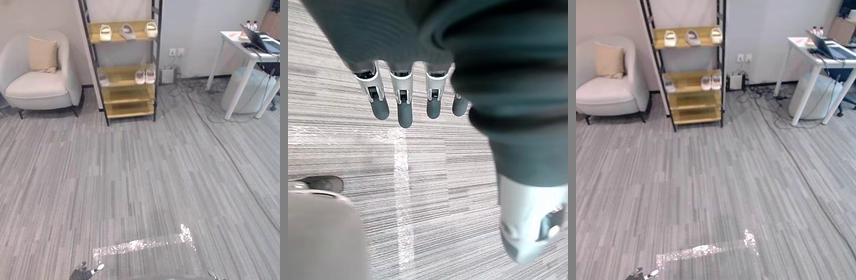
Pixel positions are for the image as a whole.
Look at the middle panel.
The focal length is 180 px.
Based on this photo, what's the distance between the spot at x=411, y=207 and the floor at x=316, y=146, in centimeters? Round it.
Roughly 34 centimeters.
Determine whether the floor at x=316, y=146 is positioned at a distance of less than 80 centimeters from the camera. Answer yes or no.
yes
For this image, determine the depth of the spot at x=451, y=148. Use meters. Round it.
I'd estimate 0.68 meters.
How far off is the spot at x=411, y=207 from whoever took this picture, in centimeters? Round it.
The camera is 57 centimeters from the spot at x=411, y=207.
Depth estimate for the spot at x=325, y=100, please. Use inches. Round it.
Roughly 20 inches from the viewpoint.
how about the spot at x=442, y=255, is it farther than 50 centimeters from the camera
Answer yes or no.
yes
